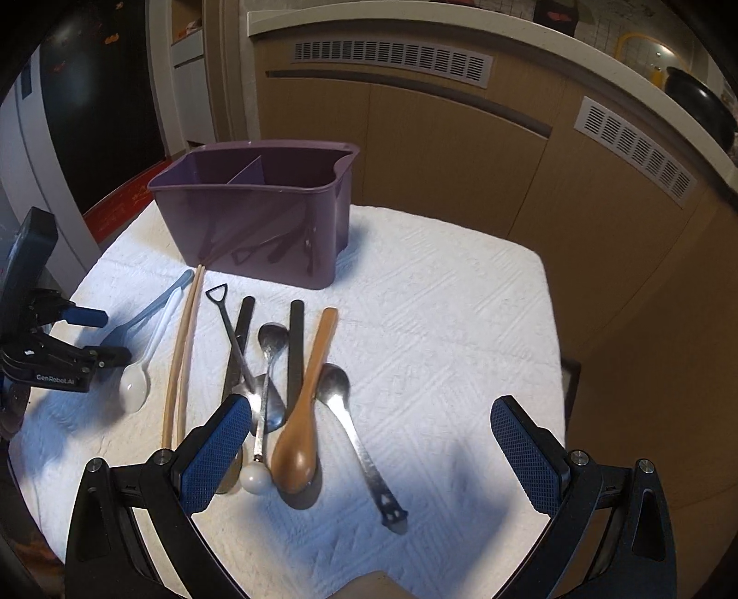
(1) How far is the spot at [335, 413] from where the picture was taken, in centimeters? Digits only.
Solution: 19.0
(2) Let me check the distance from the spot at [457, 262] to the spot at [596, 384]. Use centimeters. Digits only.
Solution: 64.0
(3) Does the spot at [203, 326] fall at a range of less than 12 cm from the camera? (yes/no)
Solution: no
